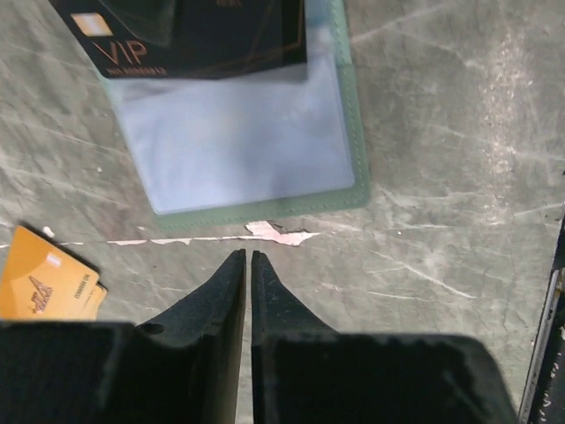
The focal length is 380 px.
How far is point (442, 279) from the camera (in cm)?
18.1
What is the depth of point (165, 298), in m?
0.23
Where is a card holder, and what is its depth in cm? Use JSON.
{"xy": [244, 151], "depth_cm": 16.3}
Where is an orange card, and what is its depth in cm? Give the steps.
Pixel: (48, 287)
Edge pixels: (5, 268), (83, 306)
Size in the image = √((83 - 5)² + (306 - 268)²) = 87 px
Real size ≈ 5.4 cm
Depth = focal length × real size / size in the image = 380 × 5.4 / 87 = 23.6 cm
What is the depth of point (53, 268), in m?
0.23
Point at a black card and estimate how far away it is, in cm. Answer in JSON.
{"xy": [201, 35], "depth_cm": 11.6}
